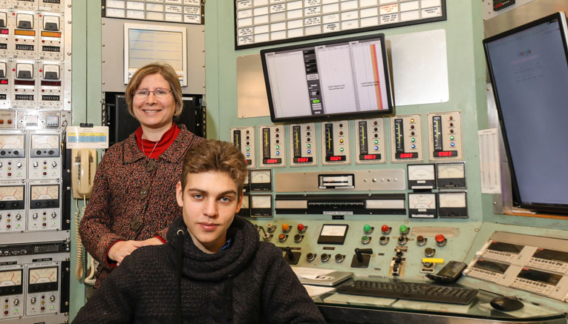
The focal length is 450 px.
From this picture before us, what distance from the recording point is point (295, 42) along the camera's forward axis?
2863 mm

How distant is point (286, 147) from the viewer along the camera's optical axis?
281 cm

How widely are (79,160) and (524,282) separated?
2413 mm

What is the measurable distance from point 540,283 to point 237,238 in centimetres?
120

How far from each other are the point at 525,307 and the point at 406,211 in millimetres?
966

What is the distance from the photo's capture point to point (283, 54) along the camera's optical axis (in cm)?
261

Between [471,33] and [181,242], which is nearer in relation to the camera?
[181,242]

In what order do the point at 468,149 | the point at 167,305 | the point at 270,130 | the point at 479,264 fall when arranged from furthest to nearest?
the point at 270,130
the point at 468,149
the point at 479,264
the point at 167,305

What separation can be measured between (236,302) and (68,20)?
2.28 m

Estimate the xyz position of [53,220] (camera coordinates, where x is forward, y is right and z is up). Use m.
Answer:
(2.72, -1.39, -0.35)

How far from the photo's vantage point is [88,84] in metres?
2.81

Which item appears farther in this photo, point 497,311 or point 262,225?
point 262,225

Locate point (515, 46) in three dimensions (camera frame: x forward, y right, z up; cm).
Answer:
(207, 109, 54)

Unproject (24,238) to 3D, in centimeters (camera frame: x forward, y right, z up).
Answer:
(267, -153, -45)

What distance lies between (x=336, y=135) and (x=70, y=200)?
1.68 metres

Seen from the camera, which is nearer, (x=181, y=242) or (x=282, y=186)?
(x=181, y=242)

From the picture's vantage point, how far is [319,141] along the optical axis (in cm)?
273

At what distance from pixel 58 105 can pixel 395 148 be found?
205cm

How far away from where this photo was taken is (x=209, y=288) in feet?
4.54

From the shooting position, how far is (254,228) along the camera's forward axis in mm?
1499

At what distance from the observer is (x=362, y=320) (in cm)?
169

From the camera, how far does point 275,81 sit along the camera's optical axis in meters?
2.69

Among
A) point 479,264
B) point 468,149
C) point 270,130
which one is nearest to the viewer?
point 479,264
